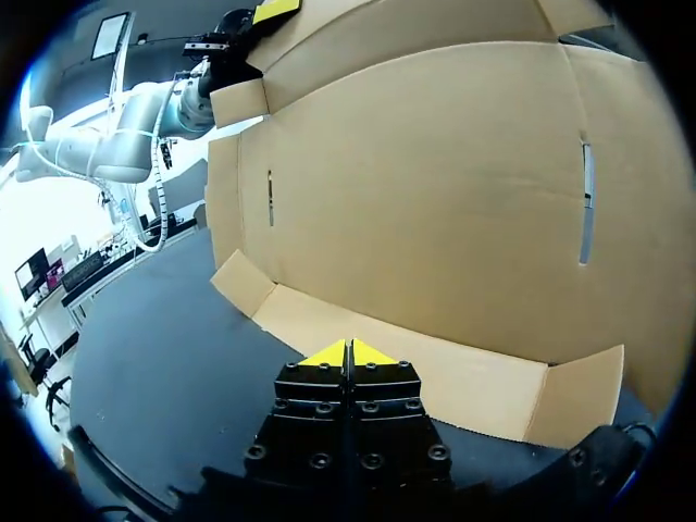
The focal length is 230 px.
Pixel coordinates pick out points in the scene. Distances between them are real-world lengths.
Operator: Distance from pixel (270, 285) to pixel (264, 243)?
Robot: 4.1 cm
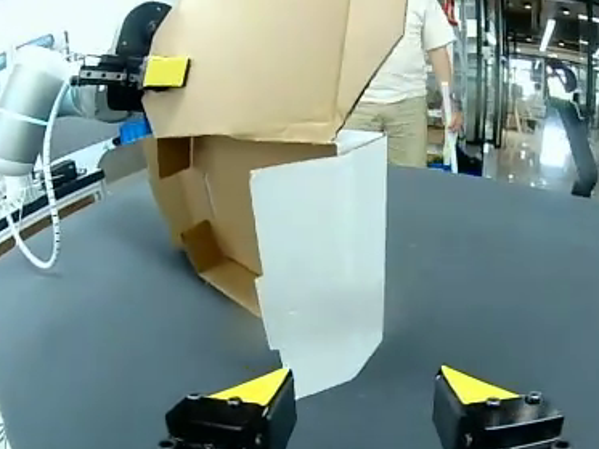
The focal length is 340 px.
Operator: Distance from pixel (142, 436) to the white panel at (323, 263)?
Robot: 15.0 cm
